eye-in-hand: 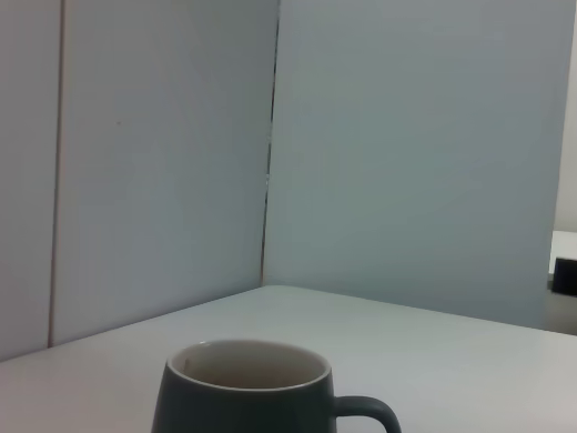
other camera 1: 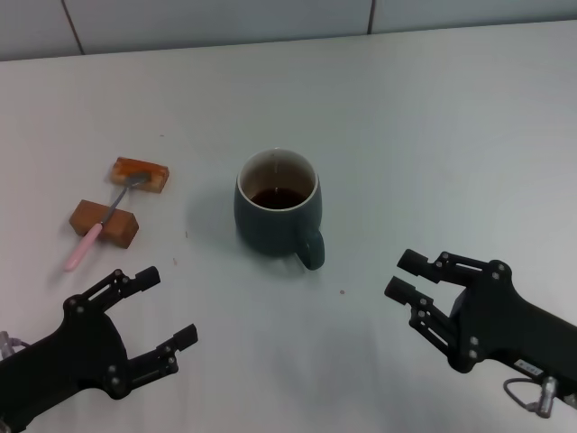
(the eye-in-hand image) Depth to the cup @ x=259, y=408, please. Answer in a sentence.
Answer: The range from the camera to the cup @ x=259, y=408 is 289 mm.
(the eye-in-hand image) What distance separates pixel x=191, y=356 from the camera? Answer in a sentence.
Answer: The distance from the camera to pixel x=191, y=356 is 347 mm.
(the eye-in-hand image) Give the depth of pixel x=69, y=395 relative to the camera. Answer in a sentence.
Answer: The depth of pixel x=69, y=395 is 508 mm.
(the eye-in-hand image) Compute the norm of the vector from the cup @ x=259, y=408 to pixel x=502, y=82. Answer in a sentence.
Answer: The direct distance between the cup @ x=259, y=408 and pixel x=502, y=82 works out to 692 mm.
